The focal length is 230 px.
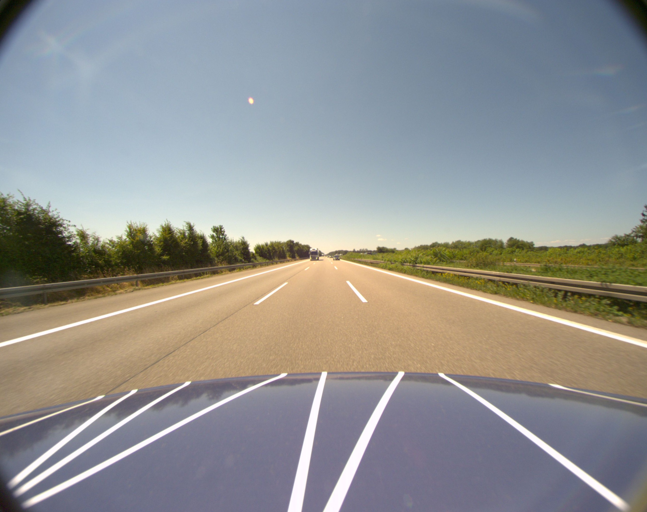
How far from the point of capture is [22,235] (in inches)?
400

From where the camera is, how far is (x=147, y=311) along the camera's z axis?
7.45 meters

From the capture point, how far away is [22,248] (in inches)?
393

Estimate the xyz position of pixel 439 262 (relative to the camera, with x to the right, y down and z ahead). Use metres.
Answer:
(7.72, 0.29, 15.29)

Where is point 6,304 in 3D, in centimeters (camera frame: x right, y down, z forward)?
(-1191, 170, 851)

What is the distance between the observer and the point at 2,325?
619 cm

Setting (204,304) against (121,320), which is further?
(204,304)

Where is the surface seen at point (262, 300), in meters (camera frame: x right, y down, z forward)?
(-2.35, 1.58, 8.58)

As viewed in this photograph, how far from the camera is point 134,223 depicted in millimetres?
16289

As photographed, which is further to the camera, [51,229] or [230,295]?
[51,229]

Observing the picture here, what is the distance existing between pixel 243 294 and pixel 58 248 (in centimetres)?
967

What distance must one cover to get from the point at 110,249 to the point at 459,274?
829 inches

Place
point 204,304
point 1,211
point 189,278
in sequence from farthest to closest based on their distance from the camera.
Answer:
point 189,278, point 1,211, point 204,304

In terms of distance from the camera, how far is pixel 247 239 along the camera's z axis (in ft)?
128

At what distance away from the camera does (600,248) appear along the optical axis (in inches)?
1090

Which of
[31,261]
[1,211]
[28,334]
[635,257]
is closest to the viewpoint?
[28,334]

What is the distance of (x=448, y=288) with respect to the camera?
10.2m

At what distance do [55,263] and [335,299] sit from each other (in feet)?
44.2

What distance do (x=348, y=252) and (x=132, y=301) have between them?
210ft

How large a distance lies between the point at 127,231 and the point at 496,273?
21.9 m

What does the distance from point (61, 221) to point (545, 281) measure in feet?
67.9

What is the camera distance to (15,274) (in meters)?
9.36

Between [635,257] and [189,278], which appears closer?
[189,278]
